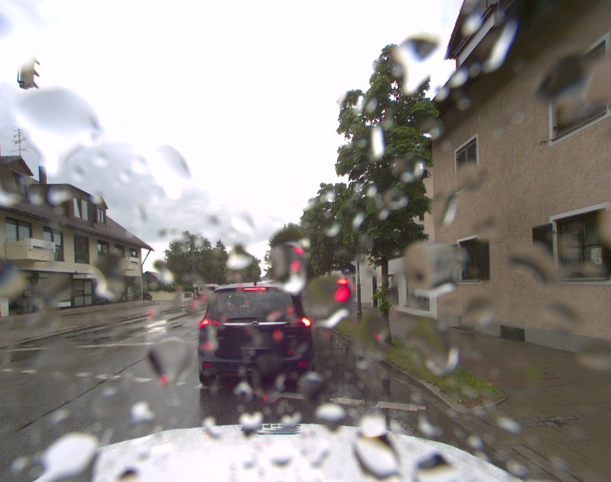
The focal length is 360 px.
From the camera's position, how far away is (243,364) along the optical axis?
4.83 m

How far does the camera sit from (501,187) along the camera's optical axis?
10.3m

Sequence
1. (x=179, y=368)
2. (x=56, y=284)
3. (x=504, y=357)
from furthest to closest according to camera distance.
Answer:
(x=56, y=284)
(x=504, y=357)
(x=179, y=368)

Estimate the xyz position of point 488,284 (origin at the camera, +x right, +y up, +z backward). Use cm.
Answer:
(503, -125, -1062)

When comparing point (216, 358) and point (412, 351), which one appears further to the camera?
point (412, 351)

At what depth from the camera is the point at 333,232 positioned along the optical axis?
16.1 meters

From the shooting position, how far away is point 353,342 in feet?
31.7

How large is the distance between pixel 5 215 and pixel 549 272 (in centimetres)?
2438

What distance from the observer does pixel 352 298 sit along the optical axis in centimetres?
3022

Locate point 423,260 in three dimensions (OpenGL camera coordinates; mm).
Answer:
(4719, -860, -15344)

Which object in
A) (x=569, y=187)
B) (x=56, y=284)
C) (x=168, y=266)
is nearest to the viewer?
(x=569, y=187)

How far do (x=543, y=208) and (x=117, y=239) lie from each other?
31118 mm

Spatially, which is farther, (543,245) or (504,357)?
(543,245)

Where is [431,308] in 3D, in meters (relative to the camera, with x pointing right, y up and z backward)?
(4.84, -2.69, -14.57)

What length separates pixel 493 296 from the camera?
1039cm

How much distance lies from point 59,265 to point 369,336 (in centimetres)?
2293

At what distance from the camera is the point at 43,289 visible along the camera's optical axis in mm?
21772

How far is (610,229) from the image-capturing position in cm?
692

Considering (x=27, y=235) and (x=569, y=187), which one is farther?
(x=27, y=235)

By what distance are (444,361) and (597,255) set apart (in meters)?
3.51

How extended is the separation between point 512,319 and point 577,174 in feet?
11.9

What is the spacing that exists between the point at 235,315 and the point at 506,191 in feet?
26.8

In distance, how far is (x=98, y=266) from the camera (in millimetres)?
28612
